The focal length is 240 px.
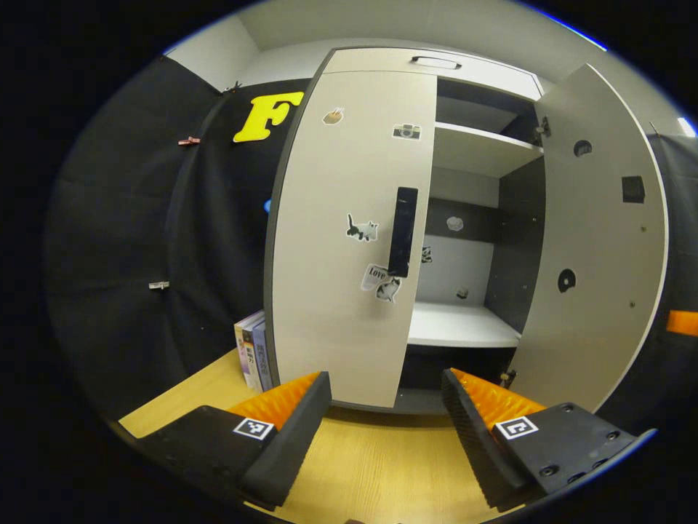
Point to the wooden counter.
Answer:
(371, 466)

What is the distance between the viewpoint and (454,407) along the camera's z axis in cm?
9.8

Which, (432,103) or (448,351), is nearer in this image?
(432,103)

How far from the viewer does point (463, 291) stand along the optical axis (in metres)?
0.63

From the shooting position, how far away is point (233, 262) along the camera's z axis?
0.88 m

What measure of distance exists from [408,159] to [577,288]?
0.36 metres

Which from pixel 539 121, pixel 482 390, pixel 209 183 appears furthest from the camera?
pixel 209 183

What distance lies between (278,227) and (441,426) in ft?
2.13

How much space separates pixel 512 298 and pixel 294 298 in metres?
0.49

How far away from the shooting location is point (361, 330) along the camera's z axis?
1.293 ft

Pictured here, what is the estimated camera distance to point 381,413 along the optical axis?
500 millimetres

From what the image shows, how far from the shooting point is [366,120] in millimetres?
352

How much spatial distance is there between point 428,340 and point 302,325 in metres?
0.24

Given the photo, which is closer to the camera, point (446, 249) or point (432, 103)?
point (432, 103)

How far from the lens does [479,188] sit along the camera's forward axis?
0.59 meters

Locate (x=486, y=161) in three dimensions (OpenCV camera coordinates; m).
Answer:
(0.340, -0.300, 0.469)

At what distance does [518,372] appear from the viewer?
0.32 m

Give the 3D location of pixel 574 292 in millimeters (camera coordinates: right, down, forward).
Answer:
(324, 52, 217)
